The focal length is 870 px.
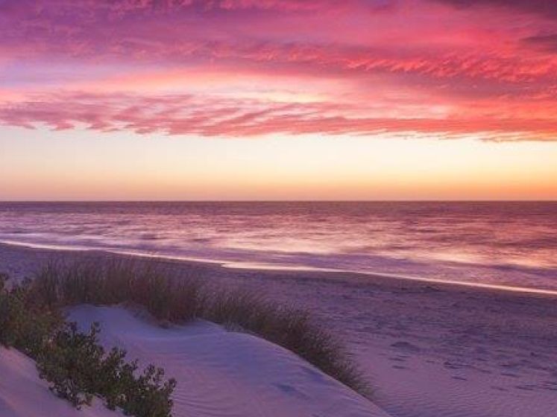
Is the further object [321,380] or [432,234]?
[432,234]

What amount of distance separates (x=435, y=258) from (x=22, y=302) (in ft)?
88.4

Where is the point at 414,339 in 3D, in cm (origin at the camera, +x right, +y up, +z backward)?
(192, -189, -1290)

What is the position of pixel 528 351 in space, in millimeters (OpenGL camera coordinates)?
(3382, -1971, -12494)

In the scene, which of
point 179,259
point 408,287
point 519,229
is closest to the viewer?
point 408,287

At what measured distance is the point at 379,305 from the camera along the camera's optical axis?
16.5 metres

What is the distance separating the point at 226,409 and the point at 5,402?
2647 millimetres

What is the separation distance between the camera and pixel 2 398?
3773mm

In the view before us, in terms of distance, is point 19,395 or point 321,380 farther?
point 321,380

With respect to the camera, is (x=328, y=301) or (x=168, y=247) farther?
(x=168, y=247)

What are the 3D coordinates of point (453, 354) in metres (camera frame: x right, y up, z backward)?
(2.26, -1.92, -11.79)

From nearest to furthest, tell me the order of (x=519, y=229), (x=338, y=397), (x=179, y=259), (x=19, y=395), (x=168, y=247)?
(x=19, y=395), (x=338, y=397), (x=179, y=259), (x=168, y=247), (x=519, y=229)

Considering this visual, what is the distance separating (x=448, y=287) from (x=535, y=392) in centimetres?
1109

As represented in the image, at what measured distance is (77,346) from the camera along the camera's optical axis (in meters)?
4.94

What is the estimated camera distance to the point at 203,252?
31.2 meters

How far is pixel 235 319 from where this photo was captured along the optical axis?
923 centimetres

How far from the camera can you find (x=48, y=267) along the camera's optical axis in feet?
32.1

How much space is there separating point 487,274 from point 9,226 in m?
33.8

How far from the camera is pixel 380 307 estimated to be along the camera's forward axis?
16.3 metres

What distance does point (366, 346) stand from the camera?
11.8m

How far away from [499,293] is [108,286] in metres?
12.8

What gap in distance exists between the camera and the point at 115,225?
55634 mm

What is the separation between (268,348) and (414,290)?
11860 millimetres
